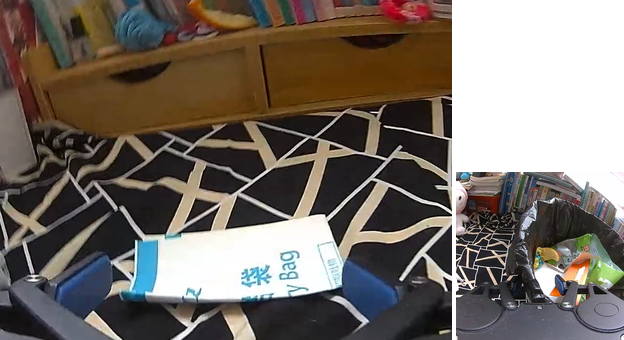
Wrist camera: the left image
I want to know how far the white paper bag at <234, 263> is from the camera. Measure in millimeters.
Close to 194 millimeters.
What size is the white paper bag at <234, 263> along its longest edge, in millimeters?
Roughly 113 millimeters.
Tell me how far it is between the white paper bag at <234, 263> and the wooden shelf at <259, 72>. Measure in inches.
Around 8.3 inches.
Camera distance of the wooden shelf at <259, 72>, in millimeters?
Approximately 344 millimeters.
